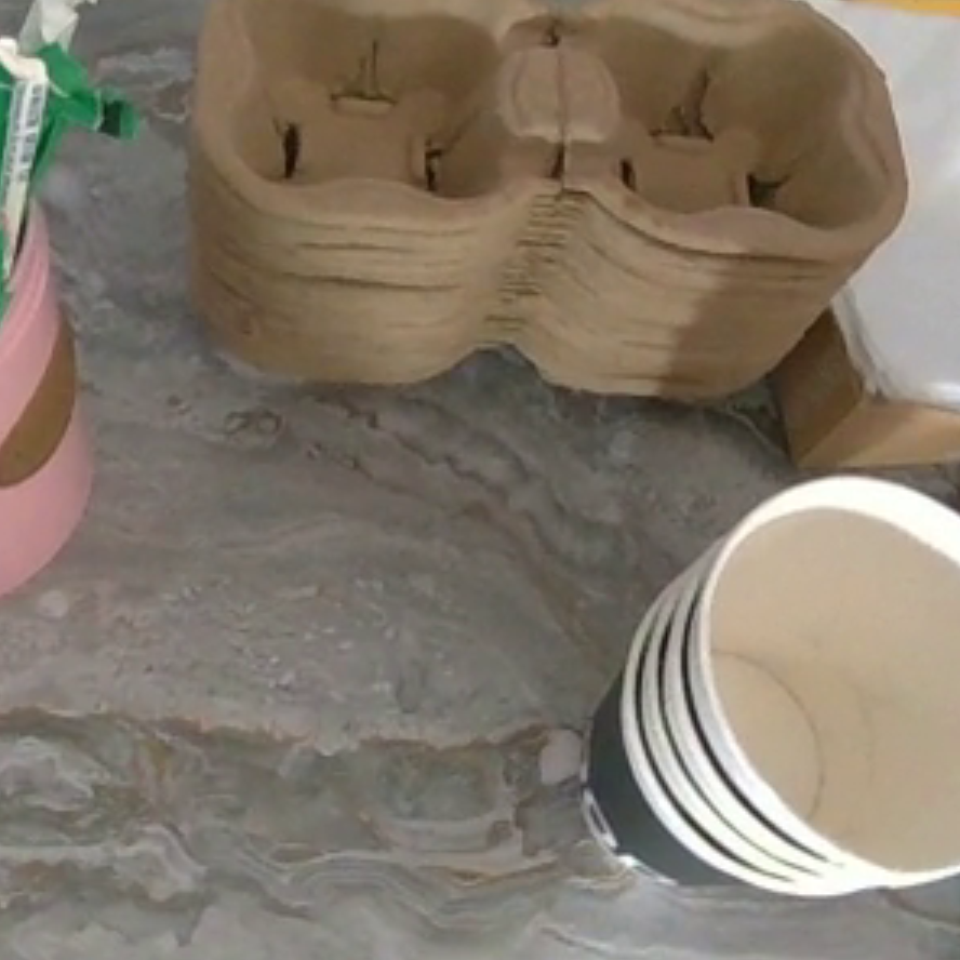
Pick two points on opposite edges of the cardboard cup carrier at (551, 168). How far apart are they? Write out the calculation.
Actual size ≈ 21.2 cm
Opposite edges: (188, 146), (906, 191)
Size in the image = √((906 - 188)² + (191 - 146)²) = 719 px
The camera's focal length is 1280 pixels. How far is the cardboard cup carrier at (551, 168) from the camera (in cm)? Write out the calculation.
Depth = focal length × actual size / size in the image = 1280 × 21.2 / 719 = 37.7 cm
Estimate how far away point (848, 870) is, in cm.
27.1
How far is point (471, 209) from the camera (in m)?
0.36
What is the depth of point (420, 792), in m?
0.41
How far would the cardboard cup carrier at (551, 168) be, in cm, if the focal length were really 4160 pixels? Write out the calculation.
Depth = focal length × actual size / size in the image = 4160 × 21.2 / 719 = 122.7 cm
